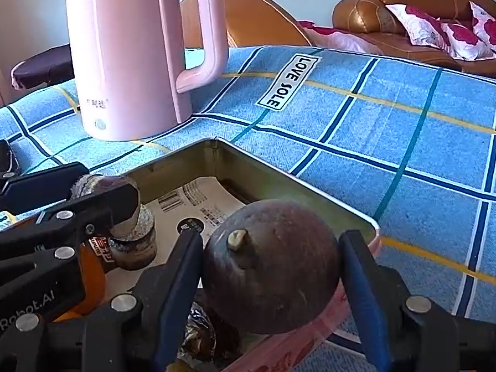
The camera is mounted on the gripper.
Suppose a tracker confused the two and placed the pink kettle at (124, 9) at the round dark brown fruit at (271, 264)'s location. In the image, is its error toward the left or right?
right
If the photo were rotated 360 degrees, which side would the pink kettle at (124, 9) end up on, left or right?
left
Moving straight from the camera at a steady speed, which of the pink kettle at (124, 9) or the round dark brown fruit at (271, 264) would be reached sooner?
the round dark brown fruit
